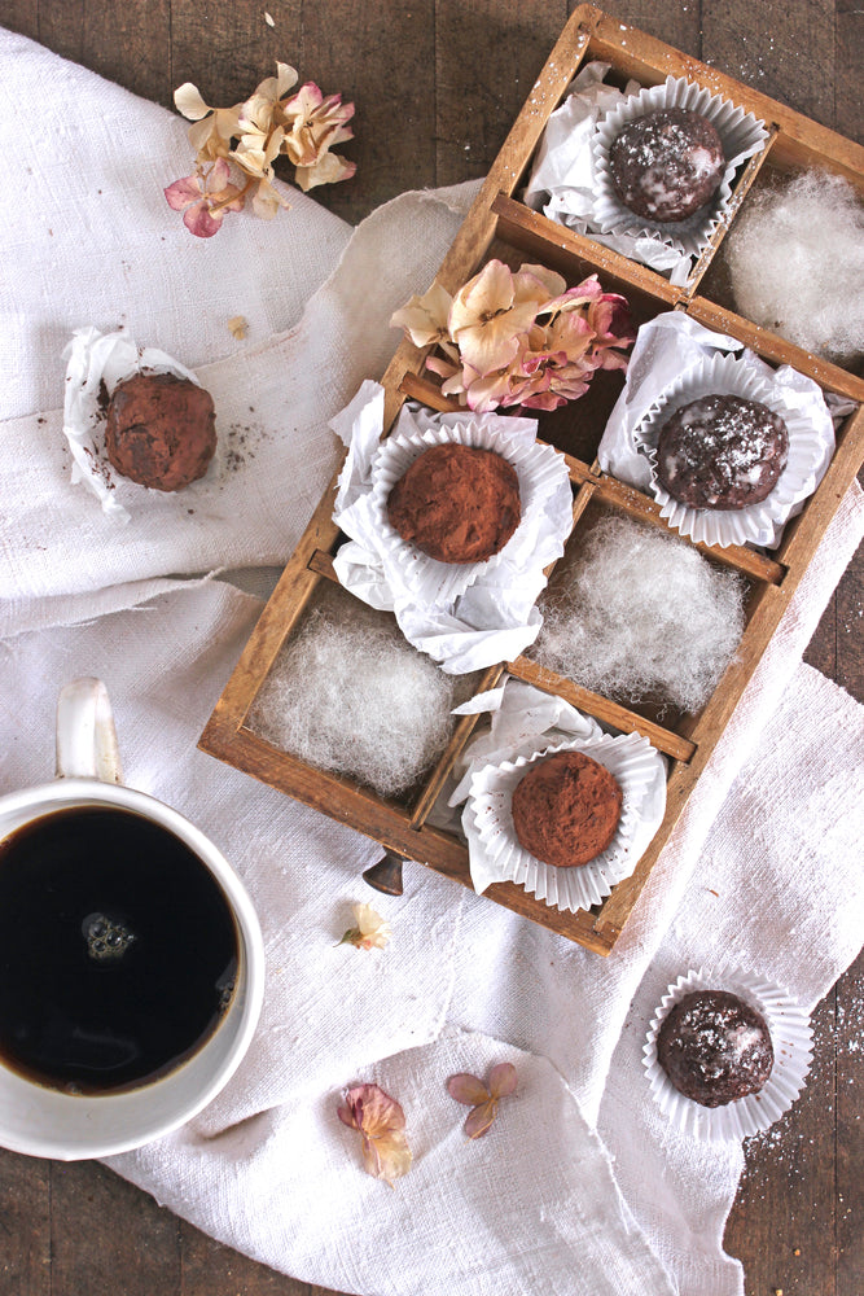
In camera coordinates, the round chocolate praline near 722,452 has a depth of 0.32 meters.
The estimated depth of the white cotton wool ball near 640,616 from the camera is 0.34 meters.
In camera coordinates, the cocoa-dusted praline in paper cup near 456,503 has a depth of 0.31 meters.
